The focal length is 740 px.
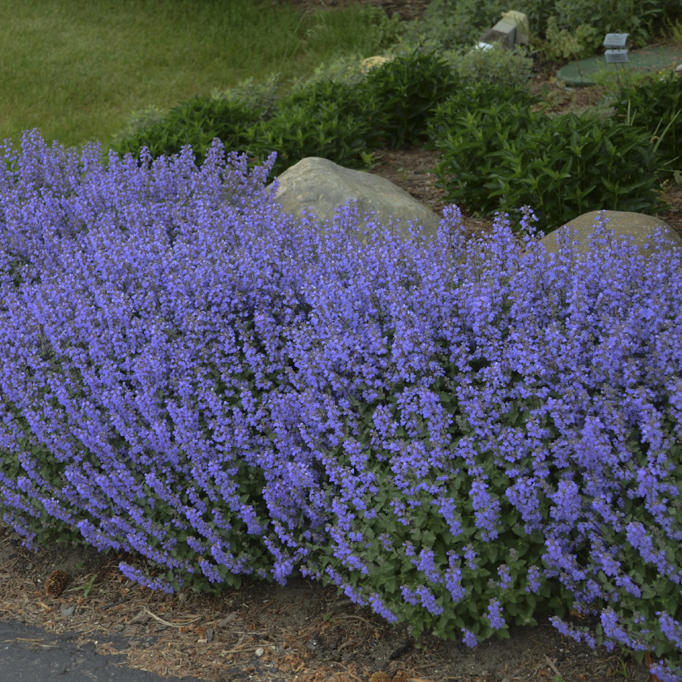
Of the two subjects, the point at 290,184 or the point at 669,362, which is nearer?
the point at 669,362

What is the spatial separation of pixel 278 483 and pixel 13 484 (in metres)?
1.46

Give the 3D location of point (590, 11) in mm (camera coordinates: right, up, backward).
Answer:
(3260, 4304, -9688)

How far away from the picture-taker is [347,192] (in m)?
5.25

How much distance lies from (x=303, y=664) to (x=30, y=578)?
1590 millimetres

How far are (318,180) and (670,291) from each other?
9.26 feet

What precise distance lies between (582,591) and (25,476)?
8.63ft

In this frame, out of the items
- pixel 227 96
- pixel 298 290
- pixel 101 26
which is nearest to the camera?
pixel 298 290

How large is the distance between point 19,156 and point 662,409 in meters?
5.45

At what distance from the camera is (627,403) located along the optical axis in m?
2.74

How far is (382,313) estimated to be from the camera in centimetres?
346

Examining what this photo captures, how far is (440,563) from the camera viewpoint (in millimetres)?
2699

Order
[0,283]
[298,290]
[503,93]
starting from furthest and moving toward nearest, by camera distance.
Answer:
[503,93]
[0,283]
[298,290]

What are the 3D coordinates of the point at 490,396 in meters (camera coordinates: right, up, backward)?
(0.59, -0.22, -2.92)

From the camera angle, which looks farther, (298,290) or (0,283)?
(0,283)

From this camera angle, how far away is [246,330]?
11.9 ft

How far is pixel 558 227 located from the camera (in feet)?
15.5

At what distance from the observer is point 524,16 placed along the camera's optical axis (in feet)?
32.0

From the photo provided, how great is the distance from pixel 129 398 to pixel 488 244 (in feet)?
6.26

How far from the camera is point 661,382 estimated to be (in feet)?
9.32

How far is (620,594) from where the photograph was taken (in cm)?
262

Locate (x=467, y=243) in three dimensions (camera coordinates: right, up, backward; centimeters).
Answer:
(69, 53, -407)

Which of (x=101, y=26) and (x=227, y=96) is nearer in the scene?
(x=227, y=96)
